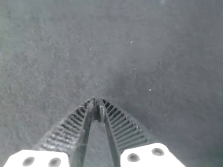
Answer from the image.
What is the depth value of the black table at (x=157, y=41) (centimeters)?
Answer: 14.7
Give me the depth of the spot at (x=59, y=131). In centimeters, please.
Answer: 9.0
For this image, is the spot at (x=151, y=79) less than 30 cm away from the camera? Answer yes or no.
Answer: Yes.
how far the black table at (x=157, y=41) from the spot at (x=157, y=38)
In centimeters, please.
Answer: 0.3
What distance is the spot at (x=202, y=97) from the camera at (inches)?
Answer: 5.7
